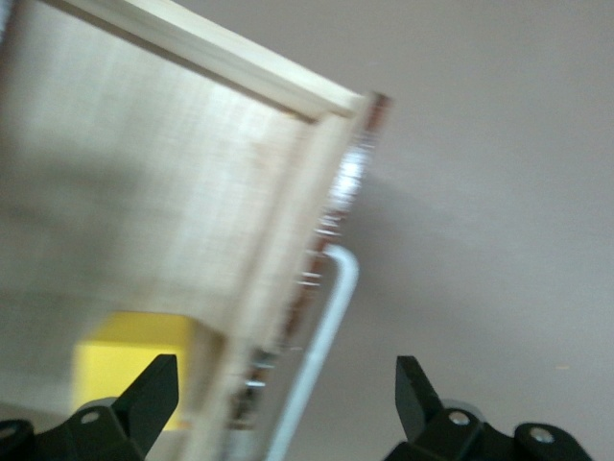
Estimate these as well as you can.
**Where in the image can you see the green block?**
not in this picture

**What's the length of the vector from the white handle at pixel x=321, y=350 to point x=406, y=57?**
roughly 300 mm

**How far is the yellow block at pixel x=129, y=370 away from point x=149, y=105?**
roughly 181 mm

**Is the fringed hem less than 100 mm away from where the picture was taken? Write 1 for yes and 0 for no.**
no fringed hem in this image

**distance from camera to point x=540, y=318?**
roughly 411 mm

